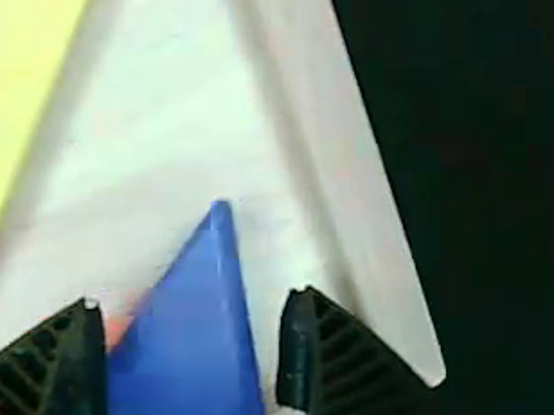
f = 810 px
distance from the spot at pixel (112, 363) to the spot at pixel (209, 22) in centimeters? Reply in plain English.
Roughly 5.9 centimeters in a straight line.
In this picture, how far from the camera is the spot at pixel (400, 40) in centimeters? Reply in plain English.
14.1 centimeters from the camera.
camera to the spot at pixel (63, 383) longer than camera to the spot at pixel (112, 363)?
No.
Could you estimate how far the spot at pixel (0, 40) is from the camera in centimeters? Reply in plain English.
It's 12.0 centimeters away.
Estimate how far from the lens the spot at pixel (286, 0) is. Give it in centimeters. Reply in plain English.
13.1 centimeters.
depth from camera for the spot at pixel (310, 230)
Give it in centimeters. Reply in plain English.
Somewhere near 14.4 centimeters.
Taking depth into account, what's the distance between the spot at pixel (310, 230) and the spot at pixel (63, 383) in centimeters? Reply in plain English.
The distance is about 5.2 centimeters.
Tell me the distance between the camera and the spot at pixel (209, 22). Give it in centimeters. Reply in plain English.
The spot at pixel (209, 22) sits about 12.9 centimeters away.
